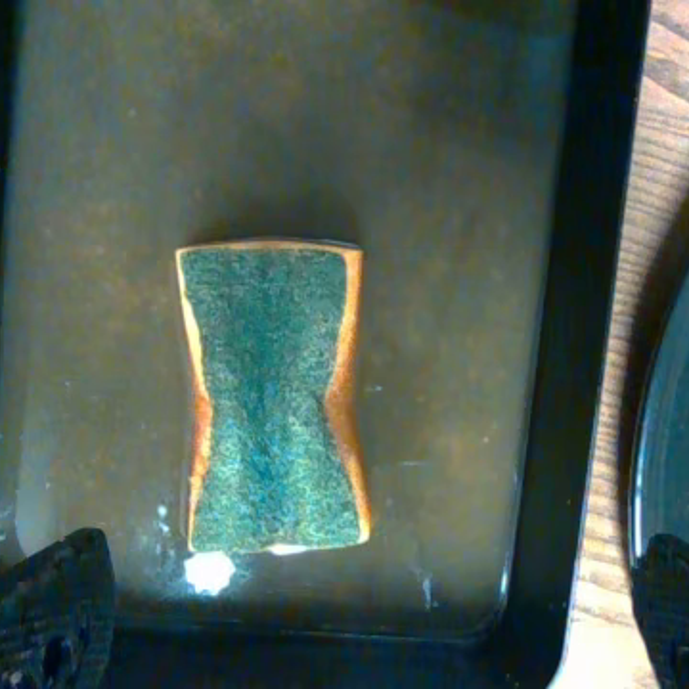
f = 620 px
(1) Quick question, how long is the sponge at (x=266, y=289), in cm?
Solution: 9 cm
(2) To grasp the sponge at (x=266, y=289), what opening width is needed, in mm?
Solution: 44 mm
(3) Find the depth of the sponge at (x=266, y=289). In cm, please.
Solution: 17 cm
